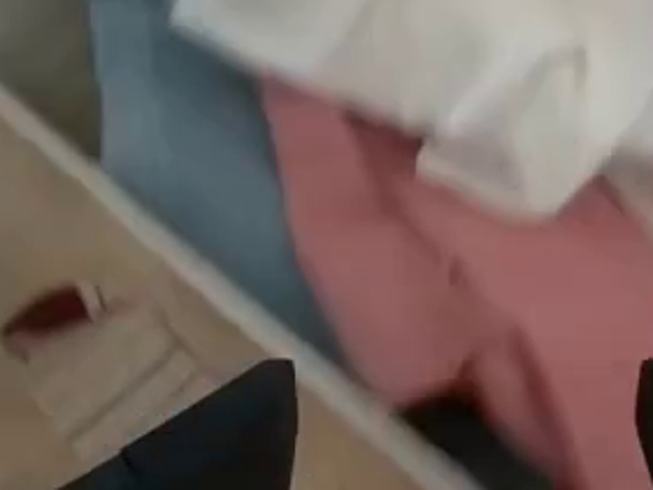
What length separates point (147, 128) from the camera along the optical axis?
0.747 ft

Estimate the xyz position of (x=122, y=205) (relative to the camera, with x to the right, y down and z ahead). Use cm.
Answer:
(-5.9, -1.1, 22.7)

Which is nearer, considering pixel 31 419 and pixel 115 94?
pixel 115 94

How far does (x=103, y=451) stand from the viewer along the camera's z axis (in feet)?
1.366

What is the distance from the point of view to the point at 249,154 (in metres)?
0.223

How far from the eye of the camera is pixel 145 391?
1.397 ft

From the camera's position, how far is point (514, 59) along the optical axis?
18.4cm

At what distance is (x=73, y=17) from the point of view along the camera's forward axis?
0.318m

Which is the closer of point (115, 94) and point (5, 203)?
point (115, 94)

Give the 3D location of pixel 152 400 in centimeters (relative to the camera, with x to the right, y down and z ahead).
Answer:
(-9.5, 8.6, 42.3)

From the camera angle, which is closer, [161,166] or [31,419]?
[161,166]

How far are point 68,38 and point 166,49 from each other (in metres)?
0.105

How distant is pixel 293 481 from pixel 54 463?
0.432ft

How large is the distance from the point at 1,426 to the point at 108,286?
0.096m

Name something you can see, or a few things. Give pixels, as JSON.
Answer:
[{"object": "pink garment", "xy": [598, 342]}]

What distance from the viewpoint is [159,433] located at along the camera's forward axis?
8.3cm

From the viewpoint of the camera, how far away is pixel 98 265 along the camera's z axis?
467 millimetres

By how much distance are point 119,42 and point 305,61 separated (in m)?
0.067
